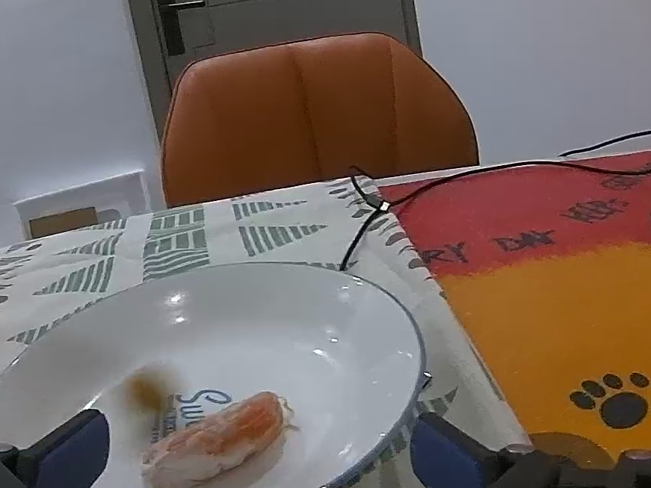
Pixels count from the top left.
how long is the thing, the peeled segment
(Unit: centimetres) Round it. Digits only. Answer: 7
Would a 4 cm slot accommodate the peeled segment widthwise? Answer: Yes
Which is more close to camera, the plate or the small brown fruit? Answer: plate
